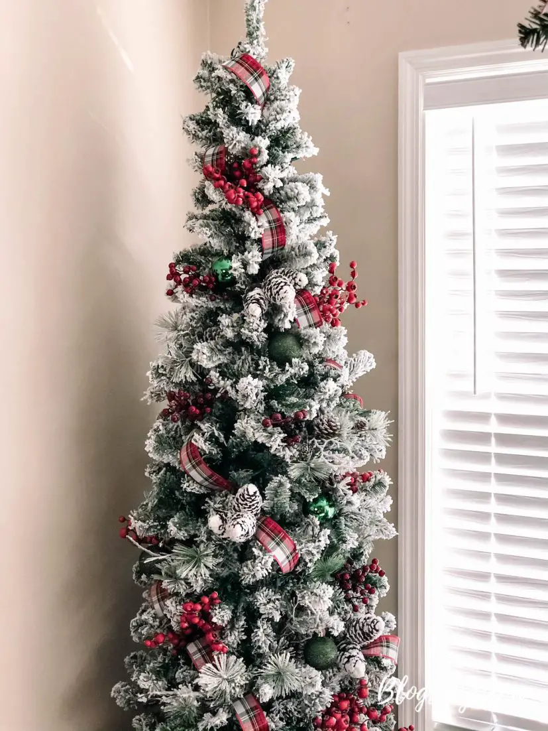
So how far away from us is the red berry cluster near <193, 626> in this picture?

Close to 75.8 inches.

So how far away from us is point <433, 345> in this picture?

Close to 97.2 inches.

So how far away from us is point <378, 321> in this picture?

Close to 98.7 inches.

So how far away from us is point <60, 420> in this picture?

Close to 80.1 inches.

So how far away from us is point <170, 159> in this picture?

Close to 99.9 inches.

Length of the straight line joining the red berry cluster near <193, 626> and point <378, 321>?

Somewhere around 41.1 inches.

